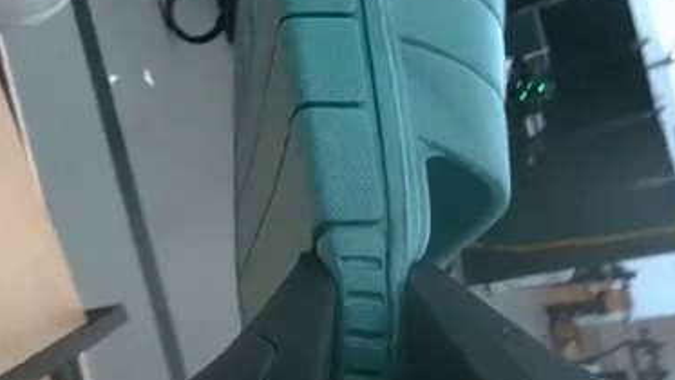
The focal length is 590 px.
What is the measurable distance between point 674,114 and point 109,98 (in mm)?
3280

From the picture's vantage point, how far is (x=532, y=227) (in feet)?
12.42

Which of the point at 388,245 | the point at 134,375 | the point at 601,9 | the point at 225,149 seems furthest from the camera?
the point at 601,9

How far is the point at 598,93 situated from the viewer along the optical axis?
362.8cm

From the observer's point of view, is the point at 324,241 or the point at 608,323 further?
the point at 608,323

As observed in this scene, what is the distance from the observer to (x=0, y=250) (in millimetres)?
324

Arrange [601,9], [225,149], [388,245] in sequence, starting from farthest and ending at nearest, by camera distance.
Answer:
[601,9], [225,149], [388,245]

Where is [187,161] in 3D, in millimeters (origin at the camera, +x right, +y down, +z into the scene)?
(-561, -105, 2165)

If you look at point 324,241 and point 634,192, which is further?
point 634,192

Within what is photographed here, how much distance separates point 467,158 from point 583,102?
3.88 m

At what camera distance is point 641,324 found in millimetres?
3733

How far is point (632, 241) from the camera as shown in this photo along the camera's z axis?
3.67 m

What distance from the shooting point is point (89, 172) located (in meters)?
1.71

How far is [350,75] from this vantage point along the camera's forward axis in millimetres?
107

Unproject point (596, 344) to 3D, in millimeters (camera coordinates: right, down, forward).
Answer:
(1635, 977, 3800)

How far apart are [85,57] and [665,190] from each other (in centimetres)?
332.4

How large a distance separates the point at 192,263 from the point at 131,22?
0.88m

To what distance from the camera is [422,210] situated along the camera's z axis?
0.10m

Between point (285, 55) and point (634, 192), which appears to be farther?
point (634, 192)

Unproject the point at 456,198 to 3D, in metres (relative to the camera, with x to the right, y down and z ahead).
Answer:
(0.024, 0.002, 0.122)

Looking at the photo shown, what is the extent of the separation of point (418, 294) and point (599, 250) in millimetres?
3976

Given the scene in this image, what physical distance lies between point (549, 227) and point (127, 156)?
2778mm

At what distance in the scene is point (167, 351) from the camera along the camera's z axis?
187.0cm
